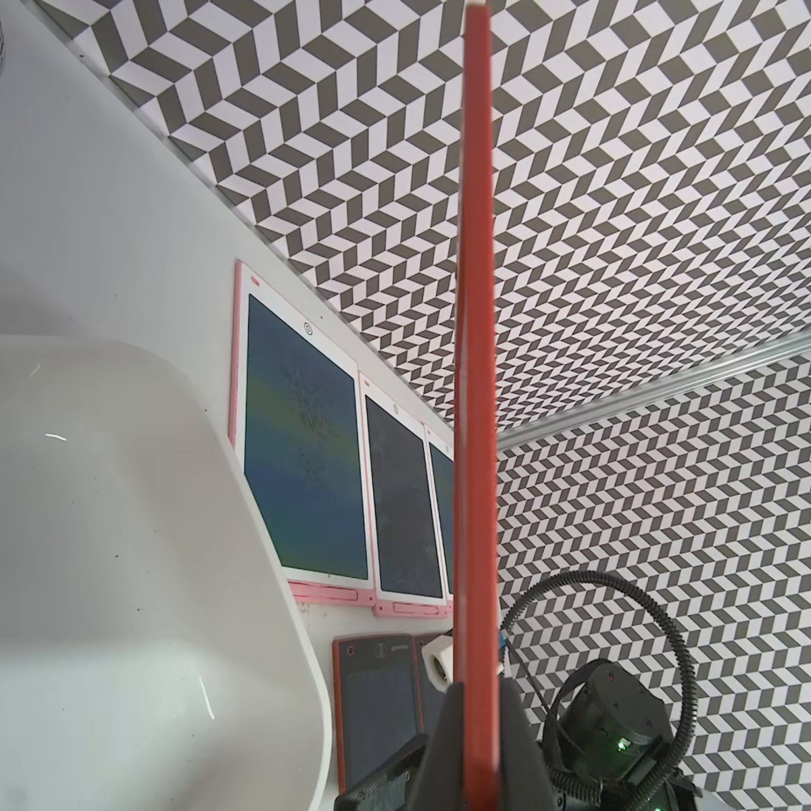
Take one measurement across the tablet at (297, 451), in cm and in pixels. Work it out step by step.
Real size: about 30.0 cm
Endpoints: (286, 301), (309, 601)
Apparent size = sqrt((309 - 286)^2 + (601 - 301)^2) = 301 px
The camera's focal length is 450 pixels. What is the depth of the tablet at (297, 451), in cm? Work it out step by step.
Distance = focal length * real size / apparent size = 450 * 30.0 / 301 = 44.9 cm
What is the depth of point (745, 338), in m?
0.83
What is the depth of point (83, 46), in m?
0.33
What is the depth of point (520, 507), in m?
0.99
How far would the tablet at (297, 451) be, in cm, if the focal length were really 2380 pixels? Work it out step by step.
Distance = focal length * real size / apparent size = 2380 * 30.0 / 301 = 237.2 cm
